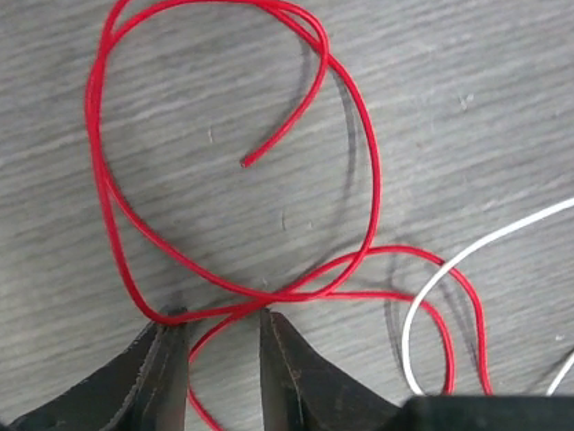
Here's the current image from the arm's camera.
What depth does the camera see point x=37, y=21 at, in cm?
12.5 centimeters from the camera.
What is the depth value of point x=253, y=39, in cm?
About 13.6 centimeters from the camera.
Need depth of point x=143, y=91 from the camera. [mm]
It's 133 millimeters away.
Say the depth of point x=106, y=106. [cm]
That's 13.2 centimeters.
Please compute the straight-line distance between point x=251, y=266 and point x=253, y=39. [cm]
Roughly 5.9 centimeters.
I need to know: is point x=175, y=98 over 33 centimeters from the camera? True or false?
False.
